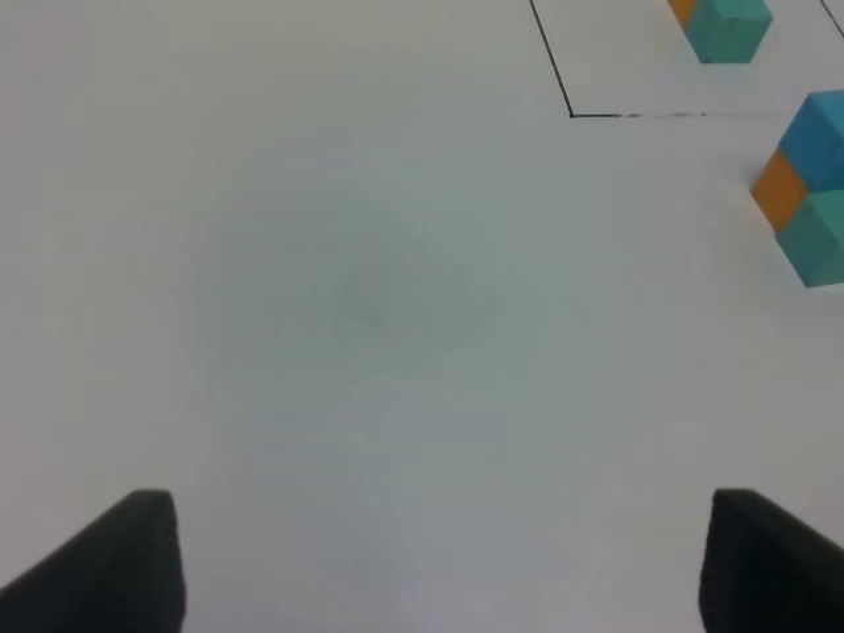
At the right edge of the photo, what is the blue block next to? The blue block is next to an orange block and a green block.
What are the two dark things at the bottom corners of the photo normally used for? gripping and picking up objects
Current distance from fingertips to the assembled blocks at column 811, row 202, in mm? 401 millimetres
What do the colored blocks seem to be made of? plastic, by the look of it
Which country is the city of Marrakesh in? Morocco
